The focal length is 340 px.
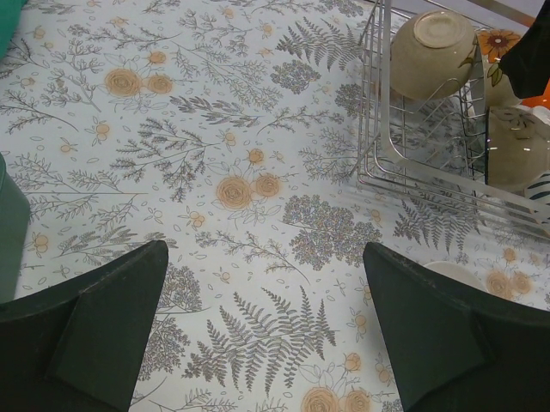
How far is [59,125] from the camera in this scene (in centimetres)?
35.0

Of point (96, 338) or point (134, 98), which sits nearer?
point (96, 338)

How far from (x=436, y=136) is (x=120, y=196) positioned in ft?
1.453

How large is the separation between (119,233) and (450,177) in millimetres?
333

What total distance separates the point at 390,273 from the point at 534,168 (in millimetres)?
359

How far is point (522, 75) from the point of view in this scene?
0.314m

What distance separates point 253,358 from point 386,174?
28.4 cm

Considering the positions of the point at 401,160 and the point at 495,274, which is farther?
the point at 495,274

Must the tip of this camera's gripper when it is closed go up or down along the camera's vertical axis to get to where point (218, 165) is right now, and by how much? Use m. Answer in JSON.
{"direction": "up", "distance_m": 0.068}

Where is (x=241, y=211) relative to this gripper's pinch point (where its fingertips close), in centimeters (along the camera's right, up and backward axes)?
(-2.9, 1.5, -22.4)

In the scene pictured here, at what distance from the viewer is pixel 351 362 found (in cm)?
35.1

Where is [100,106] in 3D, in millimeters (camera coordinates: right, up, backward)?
(-185, 114, -370)

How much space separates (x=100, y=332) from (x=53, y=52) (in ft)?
1.325

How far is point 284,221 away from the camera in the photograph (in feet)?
1.259

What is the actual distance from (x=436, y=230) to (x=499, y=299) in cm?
39.2

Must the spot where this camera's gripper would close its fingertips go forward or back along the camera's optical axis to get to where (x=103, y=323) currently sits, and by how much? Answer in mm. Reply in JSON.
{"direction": "back", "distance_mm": 56}

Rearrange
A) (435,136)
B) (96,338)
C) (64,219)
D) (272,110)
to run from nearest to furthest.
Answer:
(96,338), (64,219), (272,110), (435,136)

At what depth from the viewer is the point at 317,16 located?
0.516m

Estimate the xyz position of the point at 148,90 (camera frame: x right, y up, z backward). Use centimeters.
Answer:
(-14.1, 13.9, -39.3)

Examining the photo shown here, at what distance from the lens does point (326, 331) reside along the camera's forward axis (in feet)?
1.165

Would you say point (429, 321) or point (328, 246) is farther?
point (328, 246)

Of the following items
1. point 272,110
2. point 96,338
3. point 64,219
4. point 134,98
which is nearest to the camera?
point 96,338

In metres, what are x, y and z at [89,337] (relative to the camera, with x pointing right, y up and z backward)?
(-0.046, -0.033, -0.087)

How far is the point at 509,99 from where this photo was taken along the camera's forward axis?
41.3cm

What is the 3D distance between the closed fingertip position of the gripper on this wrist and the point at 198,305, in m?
0.206

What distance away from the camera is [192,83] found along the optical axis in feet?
1.353

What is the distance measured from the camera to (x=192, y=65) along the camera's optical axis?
0.421m
